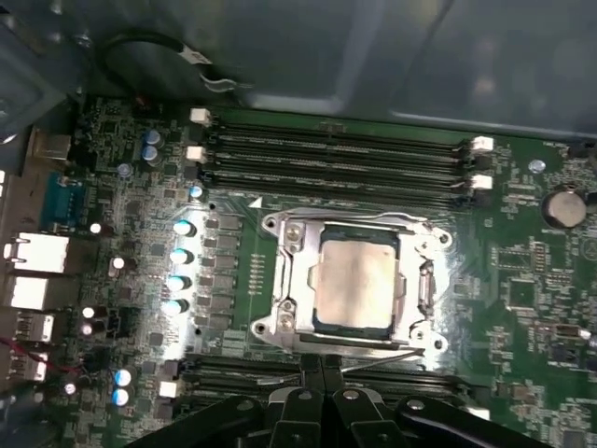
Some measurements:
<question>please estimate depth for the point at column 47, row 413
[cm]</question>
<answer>18.4 cm</answer>
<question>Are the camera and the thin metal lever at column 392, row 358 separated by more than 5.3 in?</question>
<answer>Yes</answer>
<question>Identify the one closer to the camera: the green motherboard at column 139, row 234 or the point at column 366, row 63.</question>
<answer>The point at column 366, row 63</answer>
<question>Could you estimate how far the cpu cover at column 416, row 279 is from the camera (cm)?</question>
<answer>19.2 cm</answer>
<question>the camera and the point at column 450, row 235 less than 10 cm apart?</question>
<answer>No</answer>
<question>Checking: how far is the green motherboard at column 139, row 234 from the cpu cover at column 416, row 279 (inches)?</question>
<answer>5.8 in</answer>
